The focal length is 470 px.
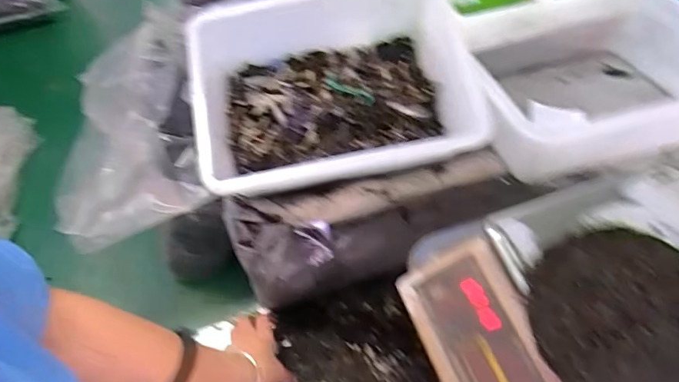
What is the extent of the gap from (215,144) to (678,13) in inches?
27.50

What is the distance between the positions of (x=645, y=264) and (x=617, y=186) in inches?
3.68

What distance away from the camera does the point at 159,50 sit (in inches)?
48.89

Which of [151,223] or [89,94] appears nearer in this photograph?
[151,223]

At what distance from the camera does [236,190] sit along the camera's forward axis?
558 millimetres

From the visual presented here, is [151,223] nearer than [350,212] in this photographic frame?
No

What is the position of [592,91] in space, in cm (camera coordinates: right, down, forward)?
(40.3, -15.9, 77.8)

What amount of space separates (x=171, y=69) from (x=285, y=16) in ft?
2.125

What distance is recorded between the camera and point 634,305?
437mm

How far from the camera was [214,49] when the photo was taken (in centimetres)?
69.3

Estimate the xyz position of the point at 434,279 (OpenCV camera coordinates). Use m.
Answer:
(0.107, 0.101, 0.539)

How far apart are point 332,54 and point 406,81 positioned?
12.0 centimetres

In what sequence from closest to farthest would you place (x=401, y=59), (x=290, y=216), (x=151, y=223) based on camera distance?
(x=290, y=216), (x=401, y=59), (x=151, y=223)

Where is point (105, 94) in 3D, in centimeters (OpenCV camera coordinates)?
(-74.3, -30.7, 143.6)

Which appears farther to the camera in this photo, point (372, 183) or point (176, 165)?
point (176, 165)

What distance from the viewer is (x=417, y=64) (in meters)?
0.702

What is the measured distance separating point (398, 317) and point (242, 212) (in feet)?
0.895

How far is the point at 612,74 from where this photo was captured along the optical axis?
0.782 meters

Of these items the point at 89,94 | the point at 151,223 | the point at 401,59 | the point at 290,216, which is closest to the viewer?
the point at 290,216

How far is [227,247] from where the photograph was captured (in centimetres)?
118.2

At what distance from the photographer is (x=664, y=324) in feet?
1.405

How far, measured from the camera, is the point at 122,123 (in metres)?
1.102

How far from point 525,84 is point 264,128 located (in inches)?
16.81
